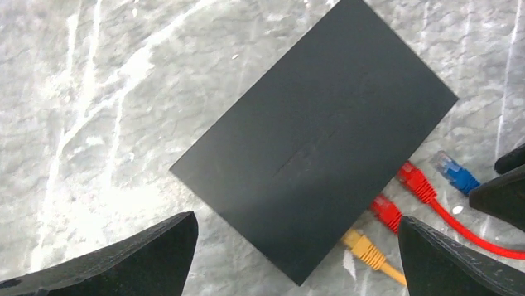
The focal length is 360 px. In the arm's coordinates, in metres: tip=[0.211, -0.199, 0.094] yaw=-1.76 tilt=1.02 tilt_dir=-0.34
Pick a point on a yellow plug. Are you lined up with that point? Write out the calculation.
Yellow plug: at (361, 247)
Spot straight below the gripper: (276, 220)
Offset right in the image ≈ 0.054 m
Offset up in the image ≈ -0.015 m
Image right, in the arm's axes = (cos(yaw), sin(yaw)) = (cos(-1.76), sin(-1.76)) = (-0.188, -0.982)
Image up, in the arm's axes = (-sin(yaw), cos(yaw)) = (0.982, -0.188)
Move = offset right * image right + offset up * image up = 0.054 * (-0.188, -0.982) + (-0.015) * (0.982, -0.188) = (-0.025, -0.050) m
Goal = tip + move = (0.211, -0.199) + (-0.025, -0.050) = (0.186, -0.249) m
Length of the move = sqrt((-0.025)^2 + (-0.050)^2) = 0.056 m
Lined up (within 0.02 m)? 0.056 >= 0.02, so no
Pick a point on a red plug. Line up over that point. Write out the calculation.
Red plug: at (410, 177)
Spot straight below the gripper: (276, 220)
Offset right in the image ≈ 0.087 m
Offset up in the image ≈ 0.030 m
Image right, in the arm's axes = (cos(yaw), sin(yaw)) = (cos(-1.76), sin(-1.76)) = (-0.188, -0.982)
Image up, in the arm's axes = (-sin(yaw), cos(yaw)) = (0.982, -0.188)
Move = offset right * image right + offset up * image up = 0.087 * (-0.188, -0.982) + 0.030 * (0.982, -0.188) = (0.013, -0.091) m
Goal = tip + move = (0.211, -0.199) + (0.013, -0.091) = (0.224, -0.290) m
Length of the move = sqrt(0.013^2 + (-0.091)^2) = 0.092 m
Lined up before the move (within 0.02 m)? 0.092 >= 0.02, so no
